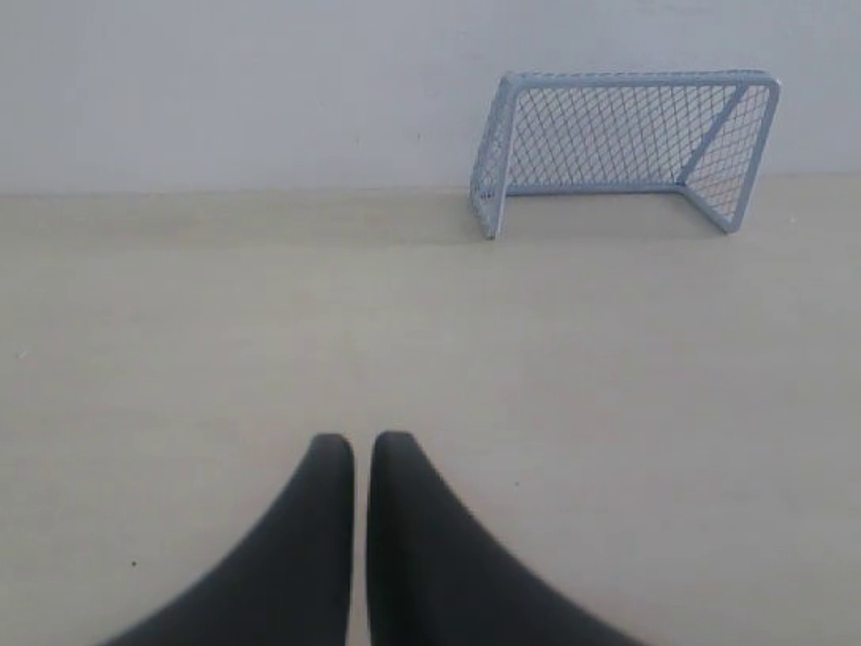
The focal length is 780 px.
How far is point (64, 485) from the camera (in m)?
0.380
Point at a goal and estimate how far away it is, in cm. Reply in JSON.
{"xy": [686, 133], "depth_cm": 66.6}
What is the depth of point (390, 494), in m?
0.095
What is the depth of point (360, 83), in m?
0.638
